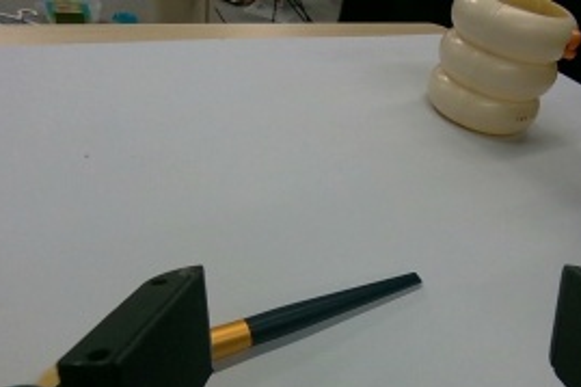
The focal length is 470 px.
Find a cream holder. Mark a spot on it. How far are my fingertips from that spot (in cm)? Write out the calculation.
Where the fingertips would meet: pixel (385, 290), depth ~ 11.4 cm
Cream holder: pixel (506, 44), depth ~ 35.6 cm
Ahead = object depth - fingertip depth = 35.6 - 11.4 = 24.2 cm
Right of the fingertips ~ 11.3 cm
Down from the fingertips ~ -17.2 cm
Distance = sqrt(ahead**2 + right**2 + down**2) = sqrt(24.2**2 + 11.3**2 + (-17.2)**2) = 31.8 cm
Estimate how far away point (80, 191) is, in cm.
25.5
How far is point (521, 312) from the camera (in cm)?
26.1
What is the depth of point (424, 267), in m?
0.271
